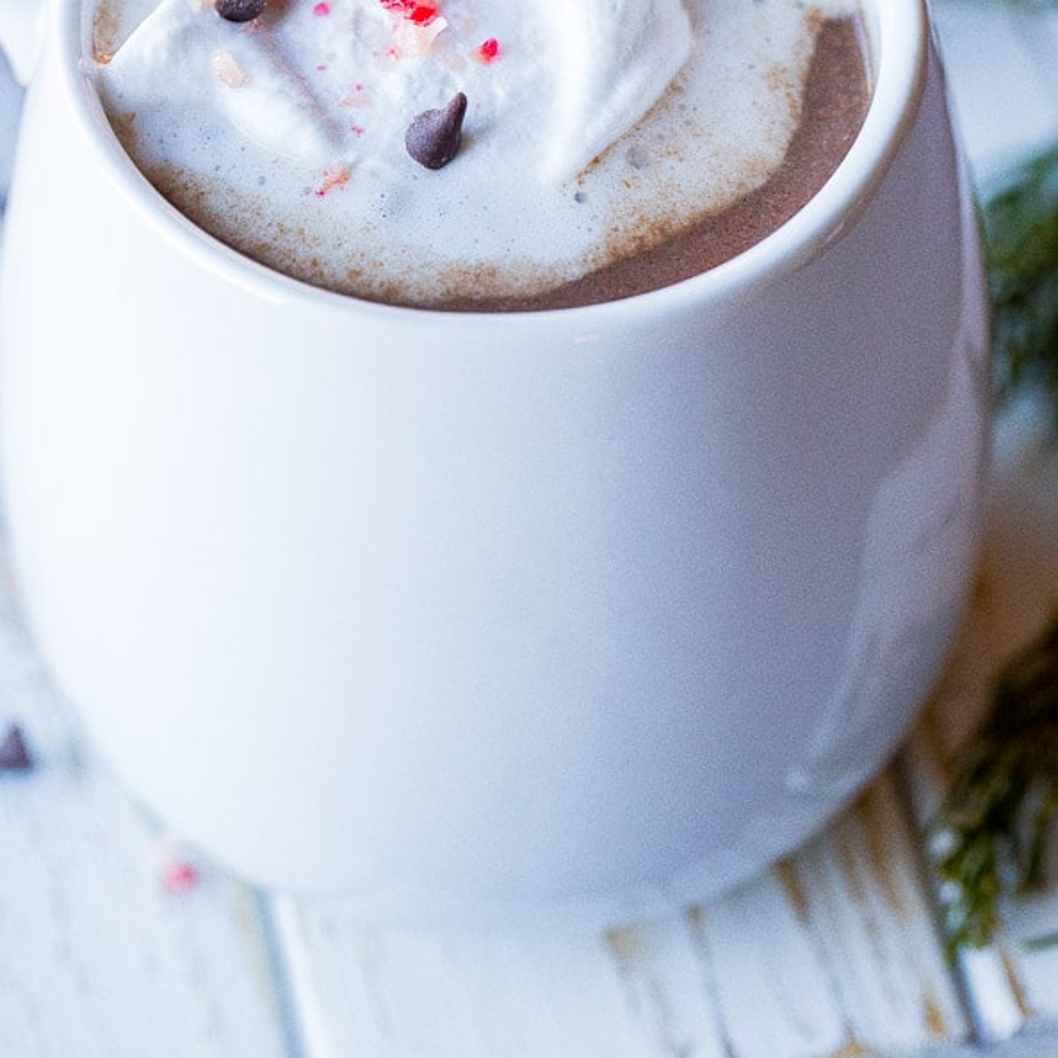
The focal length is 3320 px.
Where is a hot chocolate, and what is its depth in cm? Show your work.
Position in the image: (480, 36)
Endpoints: (100, 9), (864, 63)
Apparent span = √((864 − 100)² + (63 − 9)²) = 766 px
True span ≈ 7.1 cm
Depth = focal length × true span / apparent span = 3320 × 7.1 / 766 = 30.8 cm
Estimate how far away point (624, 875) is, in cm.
33.1
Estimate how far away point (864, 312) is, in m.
0.302
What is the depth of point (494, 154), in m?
0.300
